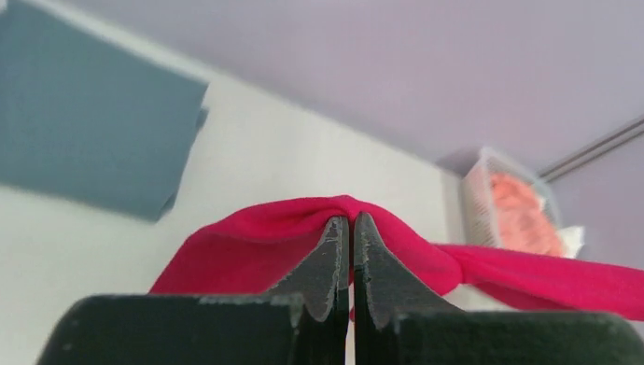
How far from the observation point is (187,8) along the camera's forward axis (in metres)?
0.631

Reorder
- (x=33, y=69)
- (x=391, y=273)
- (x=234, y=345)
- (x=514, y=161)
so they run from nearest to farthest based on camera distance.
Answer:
(x=234, y=345)
(x=391, y=273)
(x=33, y=69)
(x=514, y=161)

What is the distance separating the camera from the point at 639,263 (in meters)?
0.755

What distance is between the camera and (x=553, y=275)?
0.185 meters

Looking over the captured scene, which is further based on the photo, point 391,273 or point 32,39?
point 32,39

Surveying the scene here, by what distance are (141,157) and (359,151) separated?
41.7 cm

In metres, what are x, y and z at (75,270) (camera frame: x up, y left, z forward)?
(-0.096, 0.270, 0.464)

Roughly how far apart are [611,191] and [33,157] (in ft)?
3.402

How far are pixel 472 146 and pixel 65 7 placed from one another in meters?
0.796

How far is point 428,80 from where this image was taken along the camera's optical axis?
738 millimetres

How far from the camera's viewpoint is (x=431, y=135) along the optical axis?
0.868 m

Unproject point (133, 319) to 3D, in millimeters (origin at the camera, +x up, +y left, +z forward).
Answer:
(-11, 15, 35)

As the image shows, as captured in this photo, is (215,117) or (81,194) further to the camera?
(215,117)

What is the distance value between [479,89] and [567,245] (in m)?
0.421

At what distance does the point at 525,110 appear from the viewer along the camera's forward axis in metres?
0.795

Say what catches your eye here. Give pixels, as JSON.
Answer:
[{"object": "cloth", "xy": [260, 245]}]

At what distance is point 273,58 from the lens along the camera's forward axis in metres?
0.705

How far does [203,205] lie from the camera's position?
581mm
